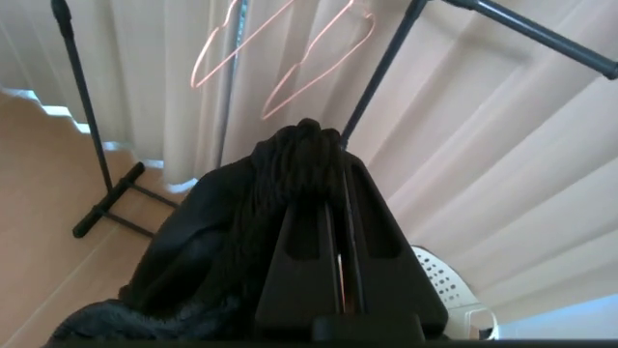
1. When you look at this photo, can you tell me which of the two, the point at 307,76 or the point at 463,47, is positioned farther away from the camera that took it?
the point at 307,76
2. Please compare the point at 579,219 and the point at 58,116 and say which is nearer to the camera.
the point at 579,219
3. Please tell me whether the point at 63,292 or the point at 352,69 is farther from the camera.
the point at 63,292
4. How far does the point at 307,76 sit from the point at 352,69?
0.125 m
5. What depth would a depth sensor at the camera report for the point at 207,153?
1.230 m
